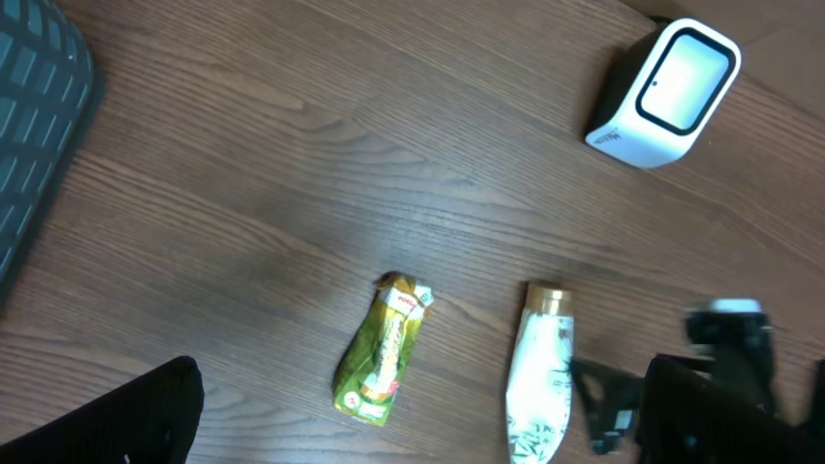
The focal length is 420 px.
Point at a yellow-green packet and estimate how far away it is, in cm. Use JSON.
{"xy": [374, 365], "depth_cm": 37.9}
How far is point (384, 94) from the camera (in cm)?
41.7
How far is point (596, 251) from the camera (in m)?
0.47
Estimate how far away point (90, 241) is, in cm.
37.3
